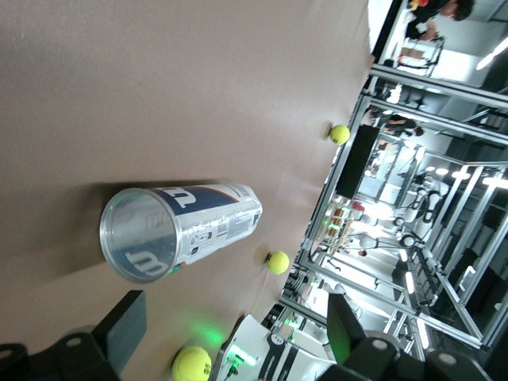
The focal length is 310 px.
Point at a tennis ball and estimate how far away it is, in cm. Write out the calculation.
Location: (193, 363)
Edge pixels: (173, 363), (211, 363)
Size in the image = 211 - 173 = 38 px
Actual size ~ 6.4 cm
Distance = focal length * actual size / size in the image = 310 * 6.4 / 38 = 52.2 cm
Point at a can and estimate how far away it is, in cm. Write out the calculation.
Location: (198, 228)
Edge pixels: (179, 187), (182, 266)
Size in the image = sqrt((182 - 179)**2 + (266 - 187)**2) = 79 px
Actual size ~ 6.9 cm
Distance = focal length * actual size / size in the image = 310 * 6.9 / 79 = 27.1 cm
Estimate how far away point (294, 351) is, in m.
0.85
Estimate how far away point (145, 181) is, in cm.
28.2
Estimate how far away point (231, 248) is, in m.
0.58
